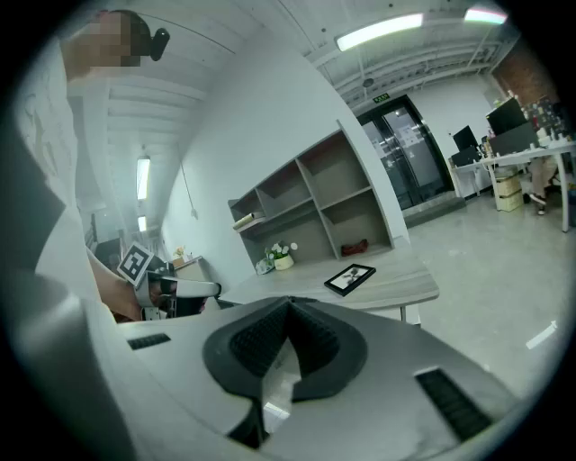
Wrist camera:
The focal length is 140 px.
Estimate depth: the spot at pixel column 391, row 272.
35.7 centimetres
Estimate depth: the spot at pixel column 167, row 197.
222.1 centimetres
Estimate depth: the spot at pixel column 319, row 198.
68.3 centimetres
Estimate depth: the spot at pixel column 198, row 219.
160.6 centimetres
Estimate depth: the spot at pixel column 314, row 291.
47.1 centimetres
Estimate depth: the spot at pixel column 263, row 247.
106.4 centimetres
